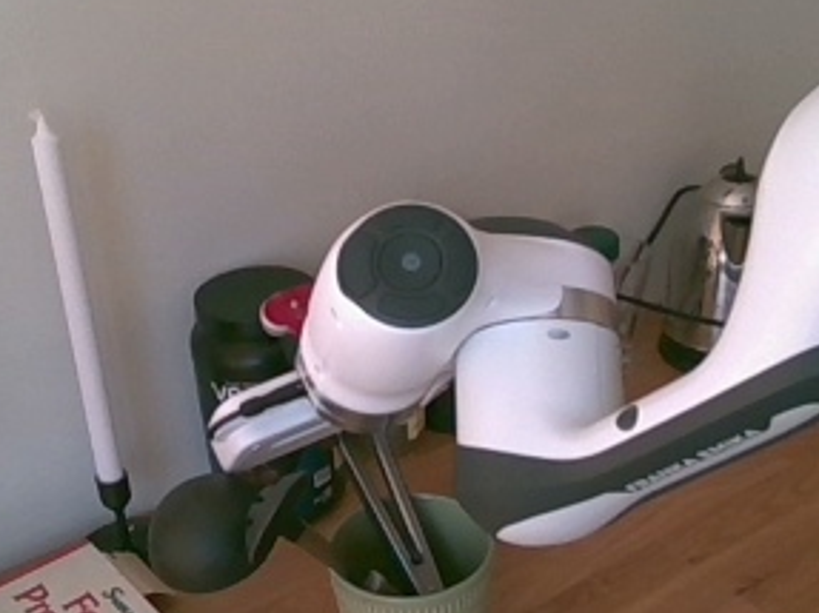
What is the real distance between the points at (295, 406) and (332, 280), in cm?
15.5
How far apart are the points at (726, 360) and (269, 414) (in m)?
0.316
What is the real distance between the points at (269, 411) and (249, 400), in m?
0.022
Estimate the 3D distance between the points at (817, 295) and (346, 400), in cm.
29.5
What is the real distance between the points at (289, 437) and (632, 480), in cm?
27.3
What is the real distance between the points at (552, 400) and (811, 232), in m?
0.178
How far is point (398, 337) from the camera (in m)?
0.579
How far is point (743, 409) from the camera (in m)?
0.516
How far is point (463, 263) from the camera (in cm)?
58.0
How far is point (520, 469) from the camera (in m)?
0.597
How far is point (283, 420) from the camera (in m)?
0.719
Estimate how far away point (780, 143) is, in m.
0.498
